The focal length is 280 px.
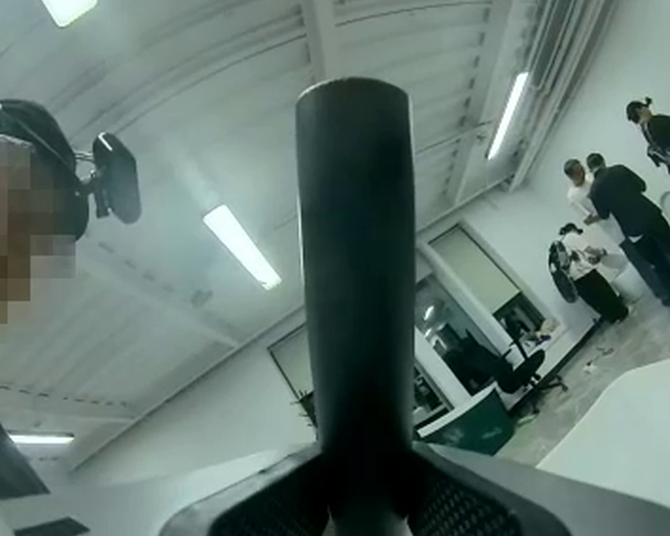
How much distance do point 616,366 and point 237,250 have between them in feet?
10.66

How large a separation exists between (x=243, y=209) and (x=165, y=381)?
259.0 cm

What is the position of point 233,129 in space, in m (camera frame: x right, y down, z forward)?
(-0.647, -0.875, 1.733)

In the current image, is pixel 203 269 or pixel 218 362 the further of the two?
pixel 218 362

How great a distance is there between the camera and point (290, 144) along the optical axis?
2.05 metres

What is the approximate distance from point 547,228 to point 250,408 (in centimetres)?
488.6

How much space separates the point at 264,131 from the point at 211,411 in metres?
3.18

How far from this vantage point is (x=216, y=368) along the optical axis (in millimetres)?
3471

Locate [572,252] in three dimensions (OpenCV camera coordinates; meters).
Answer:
(2.723, -0.252, 2.663)

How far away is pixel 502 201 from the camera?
400.9 cm

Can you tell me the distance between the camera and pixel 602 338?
2.40 metres

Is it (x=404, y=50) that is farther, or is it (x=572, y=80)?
(x=572, y=80)

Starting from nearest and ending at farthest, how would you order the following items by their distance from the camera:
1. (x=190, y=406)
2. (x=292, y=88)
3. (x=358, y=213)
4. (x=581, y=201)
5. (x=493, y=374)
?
(x=358, y=213), (x=292, y=88), (x=581, y=201), (x=493, y=374), (x=190, y=406)

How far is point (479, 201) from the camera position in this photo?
160.55 inches

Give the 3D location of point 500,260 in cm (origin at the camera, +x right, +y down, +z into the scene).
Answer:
(229.8, -15.1, 360.1)

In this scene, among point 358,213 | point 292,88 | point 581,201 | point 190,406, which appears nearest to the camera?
point 358,213

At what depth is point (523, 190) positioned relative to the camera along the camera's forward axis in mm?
4043

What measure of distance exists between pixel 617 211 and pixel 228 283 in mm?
3539

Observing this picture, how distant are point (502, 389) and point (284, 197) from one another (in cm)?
287.3

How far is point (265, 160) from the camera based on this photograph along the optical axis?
2035 mm

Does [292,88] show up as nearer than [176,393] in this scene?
Yes

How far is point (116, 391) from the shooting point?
109.66 inches

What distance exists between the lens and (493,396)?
2.33 metres
